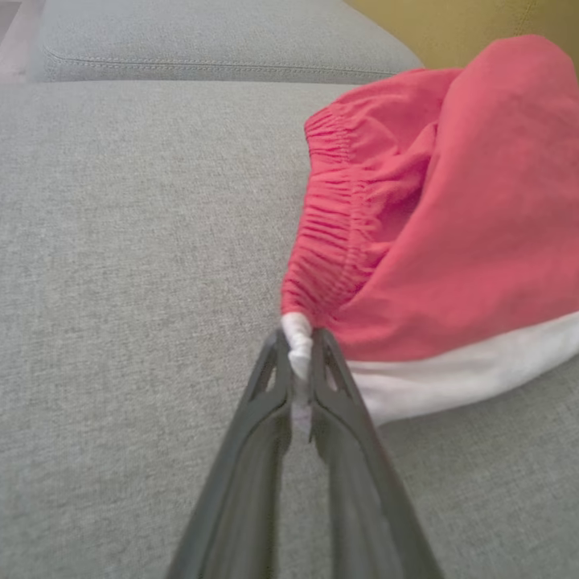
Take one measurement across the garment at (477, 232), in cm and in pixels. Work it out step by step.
Real size ≈ 14.2 cm
Edges: (392, 78), (552, 367)
Size in the image = sqrt((552 - 392)^2 + (367 - 78)^2) = 330 px
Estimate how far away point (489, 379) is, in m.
0.134
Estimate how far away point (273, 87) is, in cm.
31.2
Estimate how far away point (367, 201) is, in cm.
13.8
